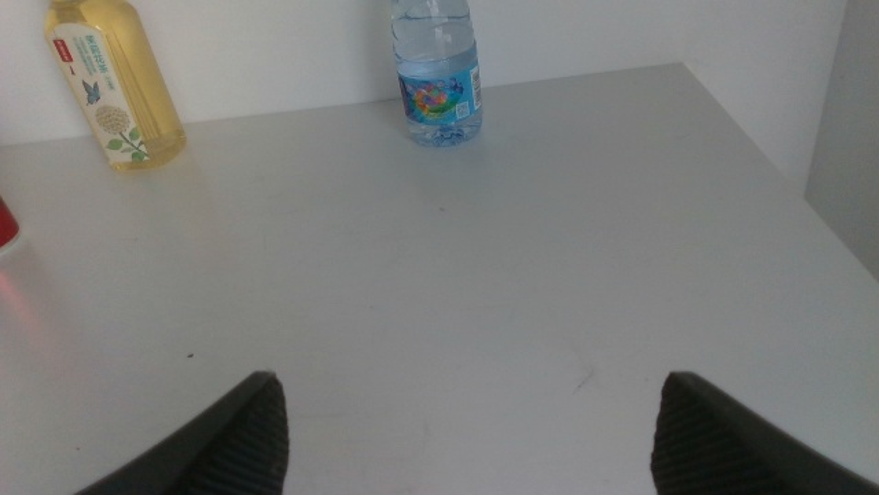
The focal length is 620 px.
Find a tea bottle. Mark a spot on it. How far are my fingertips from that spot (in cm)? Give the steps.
Where the fingertips would meet: at (473, 412), depth ~ 11.9 cm
Tea bottle: at (111, 88), depth ~ 51.7 cm
Forward = object depth - fingertip depth = 51.7 - 11.9 = 39.8 cm
Right of the fingertips ~ -27.8 cm
Down from the fingertips ~ -16.2 cm
Total distance = sqrt(forward**2 + right**2 + down**2) = sqrt(39.8**2 + (-27.8)**2 + (-16.2)**2) = 51.2 cm
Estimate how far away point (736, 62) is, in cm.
60.8
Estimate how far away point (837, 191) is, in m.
0.642
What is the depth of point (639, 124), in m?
0.508
